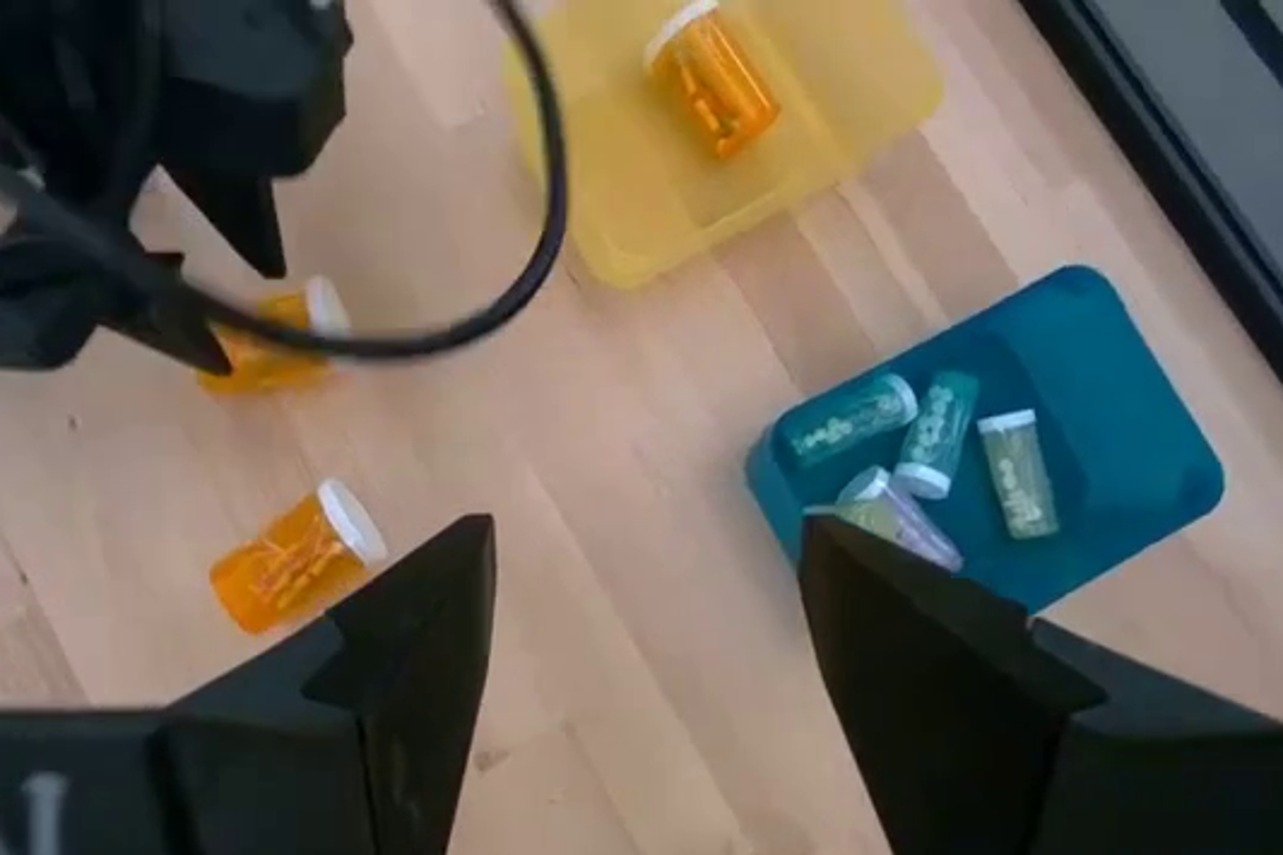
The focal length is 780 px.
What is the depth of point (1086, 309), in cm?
38.0
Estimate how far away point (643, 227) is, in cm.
41.7
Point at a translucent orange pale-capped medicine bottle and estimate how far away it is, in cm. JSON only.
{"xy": [701, 68], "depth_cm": 40.6}
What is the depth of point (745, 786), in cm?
37.7
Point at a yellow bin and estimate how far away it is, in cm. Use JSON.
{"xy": [665, 196], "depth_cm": 42.1}
